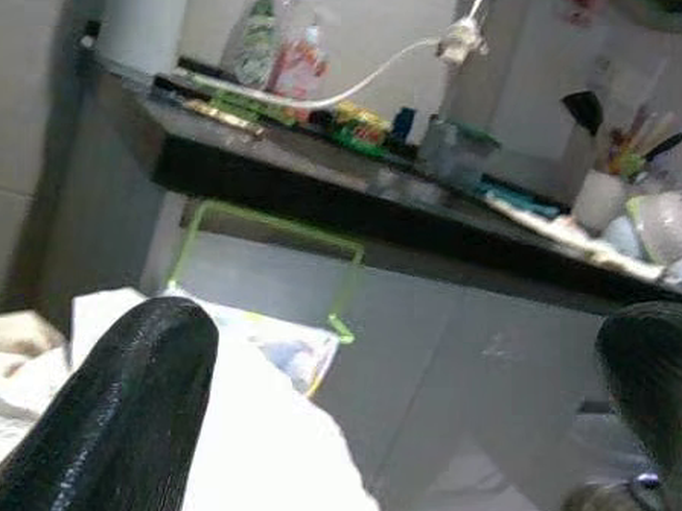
**Question:** How far away from the viewer does pixel [548, 502] sit? Tell me briefly.
**Answer:** 1022 millimeters.

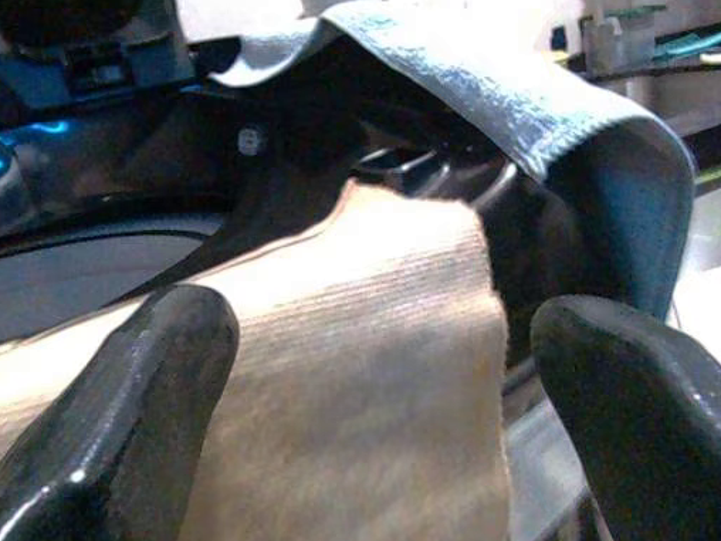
**Question:** How far away from the viewer does pixel [412, 409] sit? Tell me briefly.
**Answer:** 132 millimeters.

